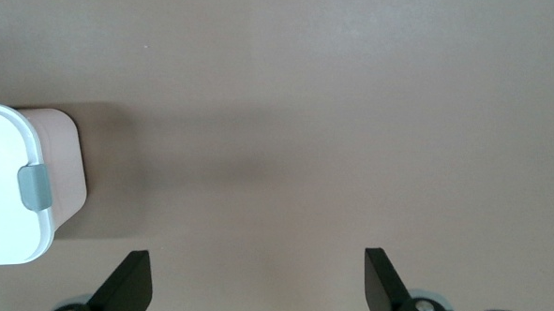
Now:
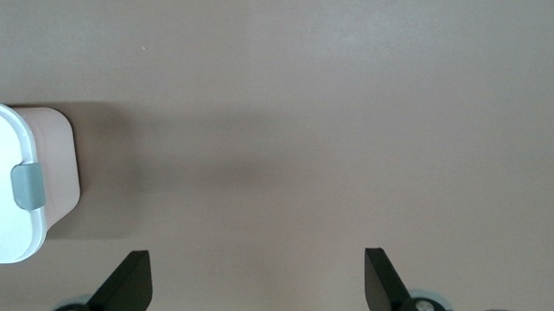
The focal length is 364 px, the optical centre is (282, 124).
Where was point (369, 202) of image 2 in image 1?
[376, 197]
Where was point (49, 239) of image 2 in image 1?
[57, 239]
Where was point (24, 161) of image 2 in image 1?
[30, 162]
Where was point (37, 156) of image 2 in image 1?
[42, 157]
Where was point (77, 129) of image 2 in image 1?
[82, 129]
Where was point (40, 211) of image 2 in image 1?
[48, 211]
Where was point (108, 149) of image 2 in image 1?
[113, 148]
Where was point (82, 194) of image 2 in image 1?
[89, 194]
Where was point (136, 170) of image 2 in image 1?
[141, 169]
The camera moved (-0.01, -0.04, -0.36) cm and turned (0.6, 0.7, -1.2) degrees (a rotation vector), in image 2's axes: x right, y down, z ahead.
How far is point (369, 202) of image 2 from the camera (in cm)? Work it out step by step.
In image 1: (376, 197)
Lens distortion: small
Without the rotation = (376, 197) rotated by (-0.6, -0.7, 1.2) degrees = (370, 203)
Shift in x = 370 - 369 = 1 px, too small to triangulate
Estimated depth: about 63.4 cm
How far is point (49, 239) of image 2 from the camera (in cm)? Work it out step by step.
In image 1: (57, 239)
Lens distortion: small
Without the rotation = (57, 239) rotated by (-0.6, -0.7, 1.2) degrees = (48, 239)
Shift in x = 48 - 49 = -1 px, too small to triangulate
Estimated depth: about 68.6 cm
